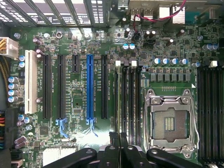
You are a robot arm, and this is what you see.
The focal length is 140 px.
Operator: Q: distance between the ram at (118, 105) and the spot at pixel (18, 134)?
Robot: 14.8 cm
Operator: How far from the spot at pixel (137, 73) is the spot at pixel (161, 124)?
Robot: 8.2 cm
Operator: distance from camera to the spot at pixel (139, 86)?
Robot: 20.2 cm
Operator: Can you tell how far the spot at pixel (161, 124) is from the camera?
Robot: 20.0 cm
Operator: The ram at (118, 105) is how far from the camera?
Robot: 19.5 cm
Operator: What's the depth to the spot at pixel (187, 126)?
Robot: 20.2 cm
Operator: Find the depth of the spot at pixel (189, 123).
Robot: 20.2 cm
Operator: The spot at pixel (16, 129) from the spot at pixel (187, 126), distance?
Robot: 24.4 cm
